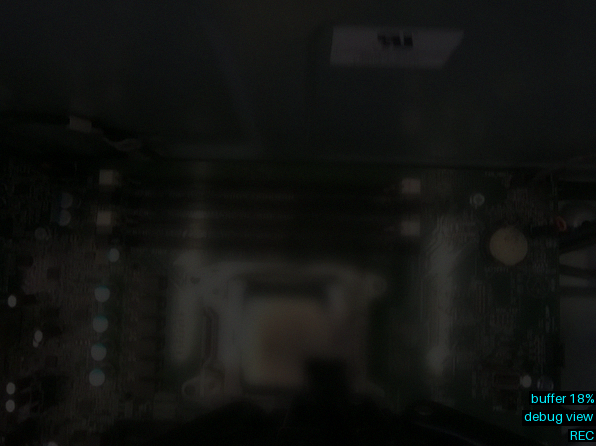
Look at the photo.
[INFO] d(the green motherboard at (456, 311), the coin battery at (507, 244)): 4.3 centimeters
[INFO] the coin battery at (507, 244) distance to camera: 19.4 centimeters
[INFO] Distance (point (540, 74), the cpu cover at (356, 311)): 12.8 centimeters
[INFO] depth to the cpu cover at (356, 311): 19.2 centimeters
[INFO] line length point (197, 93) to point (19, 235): 14.2 centimeters
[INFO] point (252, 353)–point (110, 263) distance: 8.7 centimeters
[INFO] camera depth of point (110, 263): 19.9 centimeters
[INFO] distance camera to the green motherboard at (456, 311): 19.7 centimeters
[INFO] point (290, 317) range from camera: 18.9 centimeters
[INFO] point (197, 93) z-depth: 12.9 centimeters
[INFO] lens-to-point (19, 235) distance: 20.1 centimeters
